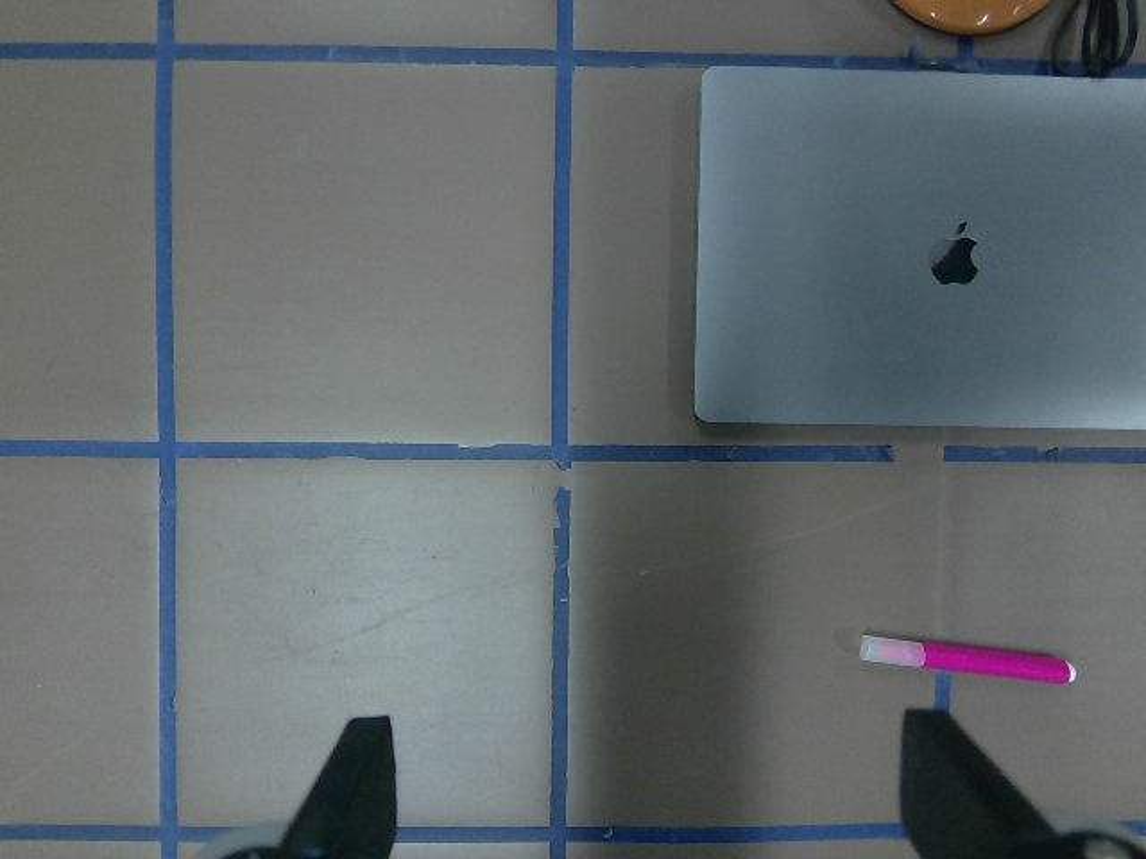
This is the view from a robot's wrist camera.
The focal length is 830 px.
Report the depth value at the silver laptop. 501 mm or so.
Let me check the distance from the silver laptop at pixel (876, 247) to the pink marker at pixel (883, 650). About 246 mm.
